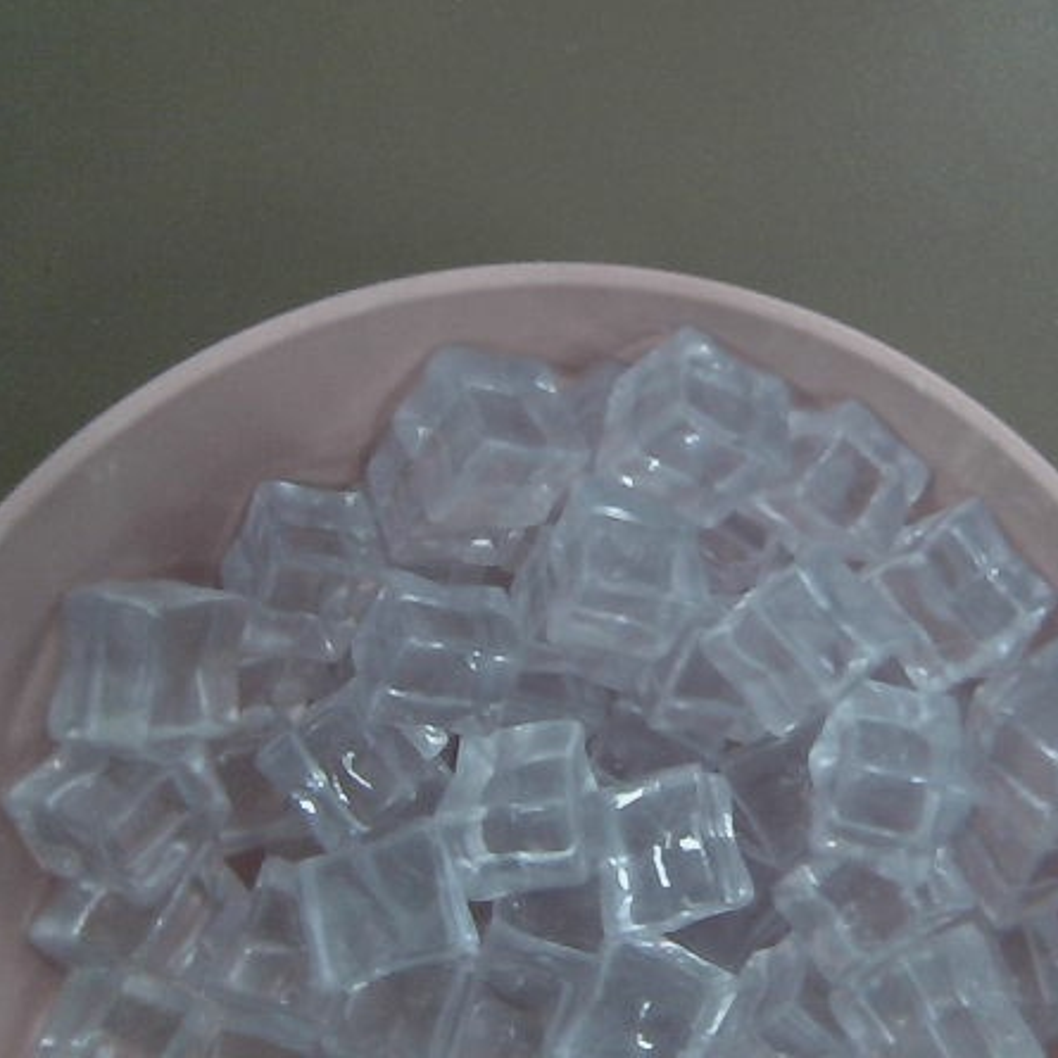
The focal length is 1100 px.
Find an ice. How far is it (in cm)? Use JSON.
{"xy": [693, 438], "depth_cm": 17.7}
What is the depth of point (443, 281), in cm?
17.1
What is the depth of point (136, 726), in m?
0.170
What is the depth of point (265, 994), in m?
0.178
